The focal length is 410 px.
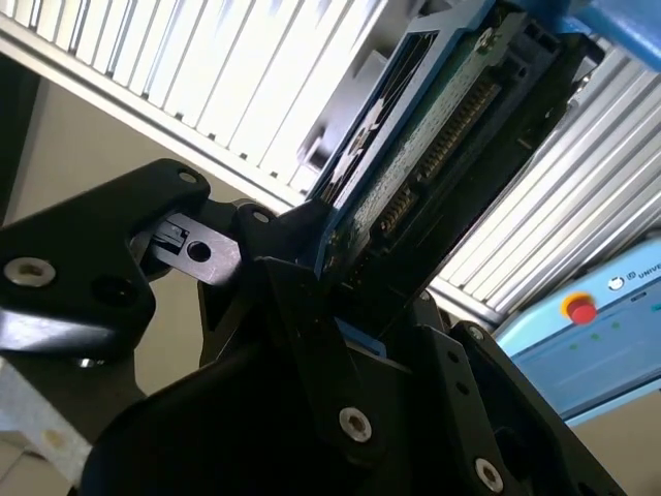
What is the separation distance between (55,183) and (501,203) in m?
1.505

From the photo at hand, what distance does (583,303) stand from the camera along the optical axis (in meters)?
0.471

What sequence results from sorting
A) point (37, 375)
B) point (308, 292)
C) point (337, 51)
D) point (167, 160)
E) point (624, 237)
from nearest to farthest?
1. point (37, 375)
2. point (308, 292)
3. point (167, 160)
4. point (337, 51)
5. point (624, 237)

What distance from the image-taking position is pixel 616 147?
1.401 ft

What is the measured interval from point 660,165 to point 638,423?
211.9 centimetres

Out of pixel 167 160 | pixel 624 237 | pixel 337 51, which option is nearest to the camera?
pixel 167 160

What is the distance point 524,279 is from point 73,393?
537mm

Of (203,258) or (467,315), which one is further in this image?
(467,315)

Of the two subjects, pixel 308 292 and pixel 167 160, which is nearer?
pixel 308 292

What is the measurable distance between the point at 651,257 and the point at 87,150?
149.3 centimetres

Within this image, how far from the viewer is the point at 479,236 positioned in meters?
0.491

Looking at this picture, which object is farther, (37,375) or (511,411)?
(511,411)

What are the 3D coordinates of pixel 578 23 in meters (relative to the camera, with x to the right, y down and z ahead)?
(0.055, -0.049, 0.088)

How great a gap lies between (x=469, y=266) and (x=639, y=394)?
316 millimetres

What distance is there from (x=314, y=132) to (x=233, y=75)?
0.102 metres

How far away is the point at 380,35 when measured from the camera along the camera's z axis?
38.7 cm

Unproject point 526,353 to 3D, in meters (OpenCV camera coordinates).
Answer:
(0.254, 0.139, 0.524)

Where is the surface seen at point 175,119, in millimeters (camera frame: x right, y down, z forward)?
(-171, -141, 452)

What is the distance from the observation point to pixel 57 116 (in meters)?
1.287

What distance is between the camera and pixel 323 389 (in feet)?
0.230

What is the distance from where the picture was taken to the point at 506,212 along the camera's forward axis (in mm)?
473

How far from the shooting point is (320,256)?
129mm

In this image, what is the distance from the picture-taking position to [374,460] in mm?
63
